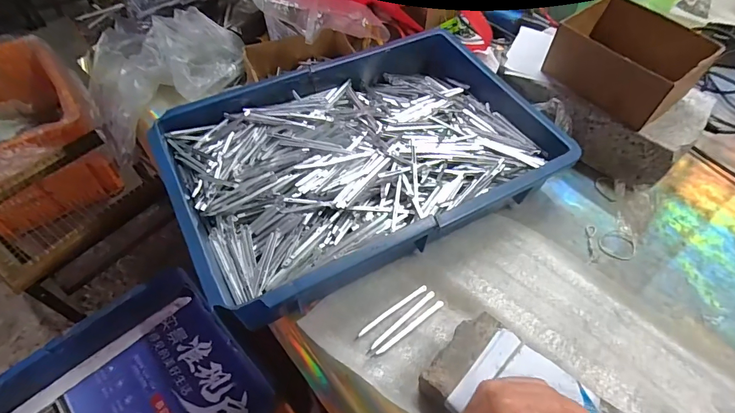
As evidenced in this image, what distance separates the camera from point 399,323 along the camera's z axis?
0.413 meters

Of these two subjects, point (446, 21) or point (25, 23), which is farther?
point (25, 23)

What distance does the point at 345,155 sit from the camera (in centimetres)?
47.6

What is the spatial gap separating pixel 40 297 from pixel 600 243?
91.3cm

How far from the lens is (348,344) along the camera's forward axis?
395 mm

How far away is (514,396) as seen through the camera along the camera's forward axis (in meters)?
0.270

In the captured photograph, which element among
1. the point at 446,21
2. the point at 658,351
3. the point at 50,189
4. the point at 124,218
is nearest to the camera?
the point at 658,351

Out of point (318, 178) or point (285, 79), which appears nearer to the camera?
point (318, 178)

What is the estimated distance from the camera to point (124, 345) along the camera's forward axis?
2.074ft

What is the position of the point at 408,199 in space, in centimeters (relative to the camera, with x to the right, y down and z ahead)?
(4.6, -0.8, 46.3)

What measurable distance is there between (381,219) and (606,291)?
0.252m

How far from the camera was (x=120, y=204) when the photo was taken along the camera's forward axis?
75.1cm

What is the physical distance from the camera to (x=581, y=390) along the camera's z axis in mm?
342

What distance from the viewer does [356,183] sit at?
45.3cm

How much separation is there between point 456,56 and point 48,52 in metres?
1.040

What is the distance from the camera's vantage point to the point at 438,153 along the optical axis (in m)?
0.490

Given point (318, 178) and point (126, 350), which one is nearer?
point (318, 178)

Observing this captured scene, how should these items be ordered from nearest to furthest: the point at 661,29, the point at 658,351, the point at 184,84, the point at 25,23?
the point at 658,351, the point at 661,29, the point at 184,84, the point at 25,23

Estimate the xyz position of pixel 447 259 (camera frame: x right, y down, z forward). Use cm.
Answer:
(8.9, 5.9, 45.5)

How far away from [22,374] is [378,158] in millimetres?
551

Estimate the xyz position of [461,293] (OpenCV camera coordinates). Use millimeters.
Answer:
(99, 92, 431)

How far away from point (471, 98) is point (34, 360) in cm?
68.5

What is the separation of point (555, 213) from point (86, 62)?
728 millimetres
